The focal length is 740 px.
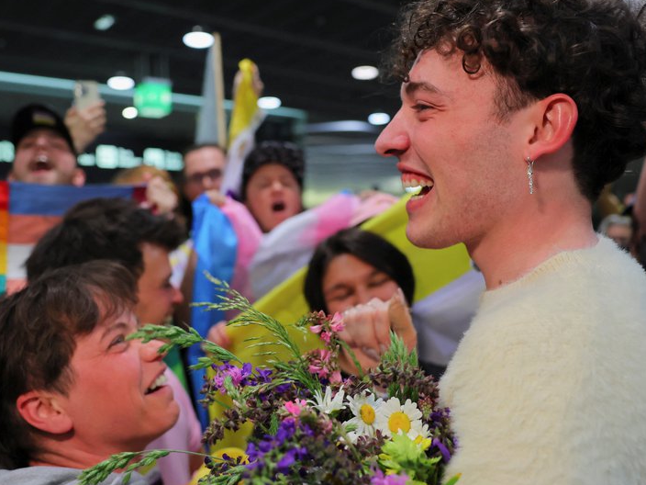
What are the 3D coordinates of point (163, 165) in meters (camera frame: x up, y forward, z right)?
(1.02, 9.90, -2.12)

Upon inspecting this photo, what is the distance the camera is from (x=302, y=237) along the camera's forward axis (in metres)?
2.98

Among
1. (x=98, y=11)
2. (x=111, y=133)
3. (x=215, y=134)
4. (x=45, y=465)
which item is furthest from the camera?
(x=111, y=133)

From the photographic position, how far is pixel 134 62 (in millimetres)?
9289

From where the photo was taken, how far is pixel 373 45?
8.96 metres

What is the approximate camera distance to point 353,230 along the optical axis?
267cm

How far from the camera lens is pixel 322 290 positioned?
8.59 feet

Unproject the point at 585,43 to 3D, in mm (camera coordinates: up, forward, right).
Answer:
(295, 1113, 390)

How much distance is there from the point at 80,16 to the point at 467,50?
7.14 metres

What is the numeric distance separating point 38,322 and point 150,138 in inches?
339

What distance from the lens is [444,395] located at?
3.45ft

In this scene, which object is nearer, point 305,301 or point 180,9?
point 305,301

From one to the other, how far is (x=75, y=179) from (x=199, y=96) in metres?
7.73

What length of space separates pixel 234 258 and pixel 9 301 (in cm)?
148

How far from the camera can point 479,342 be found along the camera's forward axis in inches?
39.3

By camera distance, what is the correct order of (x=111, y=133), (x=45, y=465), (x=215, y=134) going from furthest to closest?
(x=111, y=133), (x=215, y=134), (x=45, y=465)

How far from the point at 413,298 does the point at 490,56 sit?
1669 millimetres

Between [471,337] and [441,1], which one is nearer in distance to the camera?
[471,337]

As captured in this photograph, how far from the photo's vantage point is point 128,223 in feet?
8.42

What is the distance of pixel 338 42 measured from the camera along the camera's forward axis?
8.94m

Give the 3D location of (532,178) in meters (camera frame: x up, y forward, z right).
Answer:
(0.10, 1.13, 0.32)

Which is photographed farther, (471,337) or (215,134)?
(215,134)

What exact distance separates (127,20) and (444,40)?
23.7 feet
